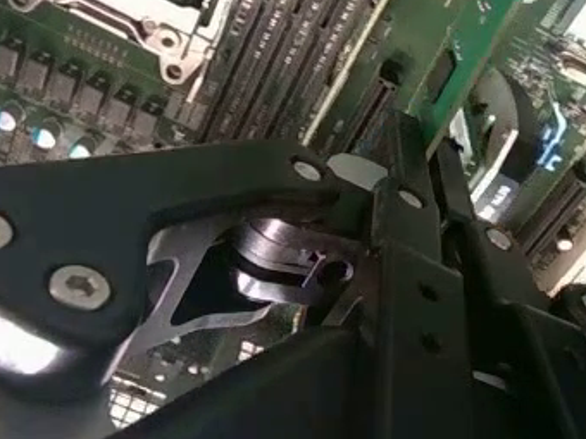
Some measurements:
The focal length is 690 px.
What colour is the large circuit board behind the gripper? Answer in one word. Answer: Green
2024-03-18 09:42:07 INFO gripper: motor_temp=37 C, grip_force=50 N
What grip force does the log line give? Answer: 50 N
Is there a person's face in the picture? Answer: No, there is no face in view.
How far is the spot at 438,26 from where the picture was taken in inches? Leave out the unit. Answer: 8.8
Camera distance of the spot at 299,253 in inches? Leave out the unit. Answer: 4.6
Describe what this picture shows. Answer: A black and metal robot gripper is seen close up in front of a green circuit board with slots and electronic components.
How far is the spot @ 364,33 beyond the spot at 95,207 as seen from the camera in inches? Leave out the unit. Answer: 5.4
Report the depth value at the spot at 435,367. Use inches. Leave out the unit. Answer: 3.2
